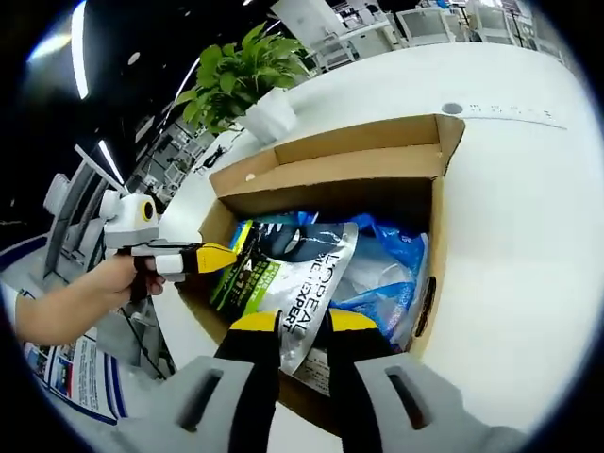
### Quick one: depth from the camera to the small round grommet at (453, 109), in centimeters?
The camera is 21.8 cm from the small round grommet at (453, 109).

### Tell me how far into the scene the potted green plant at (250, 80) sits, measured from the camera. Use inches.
About 15.2 in.

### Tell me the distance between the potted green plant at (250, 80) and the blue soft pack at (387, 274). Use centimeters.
Estimated: 50.4 cm.

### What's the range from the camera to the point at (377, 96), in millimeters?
Depth: 365 mm.

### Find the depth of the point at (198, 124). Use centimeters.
Estimated at 46.9 cm.

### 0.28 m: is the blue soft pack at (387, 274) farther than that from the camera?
no

